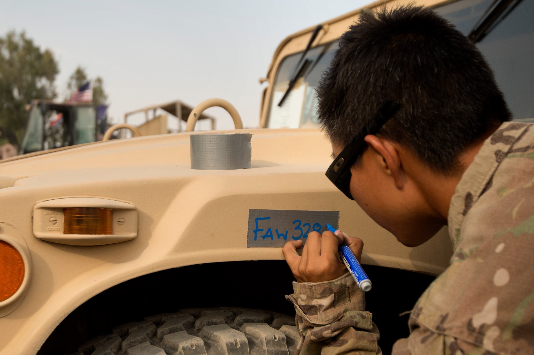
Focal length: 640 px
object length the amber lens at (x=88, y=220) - 60 mm.
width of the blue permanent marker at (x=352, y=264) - 16 mm.
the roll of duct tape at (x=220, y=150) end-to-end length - 91 mm.
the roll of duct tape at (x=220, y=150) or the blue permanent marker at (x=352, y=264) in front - The blue permanent marker.
